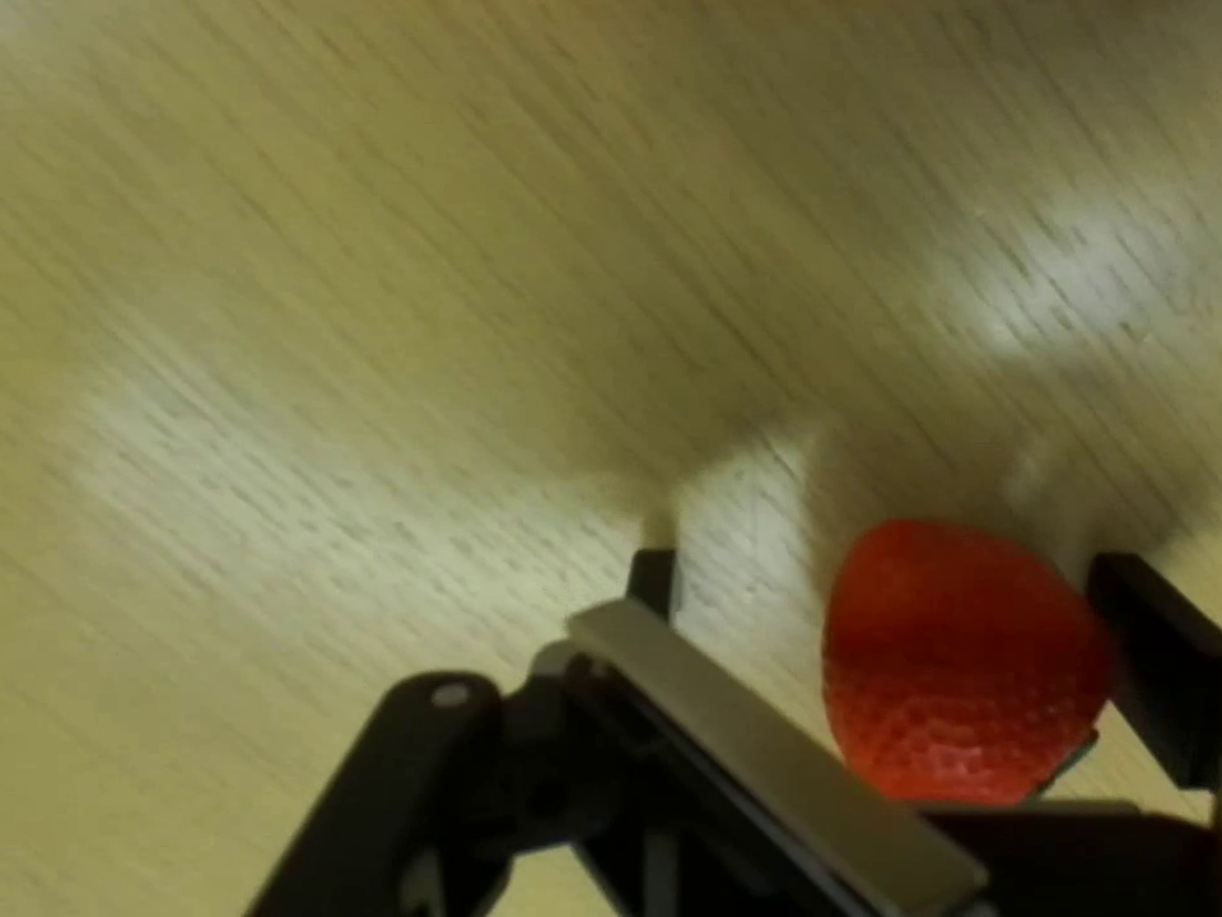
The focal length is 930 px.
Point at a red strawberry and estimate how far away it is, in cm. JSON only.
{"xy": [966, 645], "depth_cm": 13.9}
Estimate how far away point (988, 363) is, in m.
0.150
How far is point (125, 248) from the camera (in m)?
0.150
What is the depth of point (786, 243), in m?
0.143
